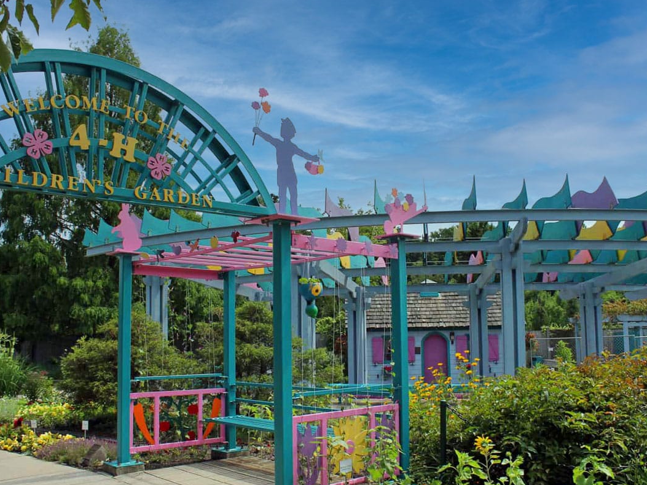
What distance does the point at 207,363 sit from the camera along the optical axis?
1254cm

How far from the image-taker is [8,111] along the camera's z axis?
215 inches

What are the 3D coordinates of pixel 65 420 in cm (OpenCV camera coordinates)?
(-462, 319, 1243)

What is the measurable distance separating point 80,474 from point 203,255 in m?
3.08

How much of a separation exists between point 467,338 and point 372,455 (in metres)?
18.2

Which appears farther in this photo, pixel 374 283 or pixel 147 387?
pixel 374 283

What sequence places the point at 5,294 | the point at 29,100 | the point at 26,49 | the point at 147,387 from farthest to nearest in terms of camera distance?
the point at 5,294 → the point at 147,387 → the point at 29,100 → the point at 26,49

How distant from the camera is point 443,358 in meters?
25.1

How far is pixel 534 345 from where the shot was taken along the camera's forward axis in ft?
106

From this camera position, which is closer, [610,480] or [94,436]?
[610,480]

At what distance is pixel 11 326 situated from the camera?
24.2 meters

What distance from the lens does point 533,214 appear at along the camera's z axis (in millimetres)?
12962

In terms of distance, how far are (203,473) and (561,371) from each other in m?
4.45

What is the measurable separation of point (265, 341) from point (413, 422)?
5.13 m

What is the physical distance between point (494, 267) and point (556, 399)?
7.57 m

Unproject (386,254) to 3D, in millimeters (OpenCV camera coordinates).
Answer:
(721, 137, 8026)

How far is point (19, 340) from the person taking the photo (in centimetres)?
2529

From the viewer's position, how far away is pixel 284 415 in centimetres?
678

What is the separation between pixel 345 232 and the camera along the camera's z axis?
661 inches

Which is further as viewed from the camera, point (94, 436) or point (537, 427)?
point (94, 436)

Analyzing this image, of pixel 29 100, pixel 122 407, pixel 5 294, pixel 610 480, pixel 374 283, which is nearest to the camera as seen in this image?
pixel 29 100

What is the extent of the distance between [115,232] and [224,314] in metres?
2.35

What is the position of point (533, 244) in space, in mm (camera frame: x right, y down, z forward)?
(4239, 43, 14342)
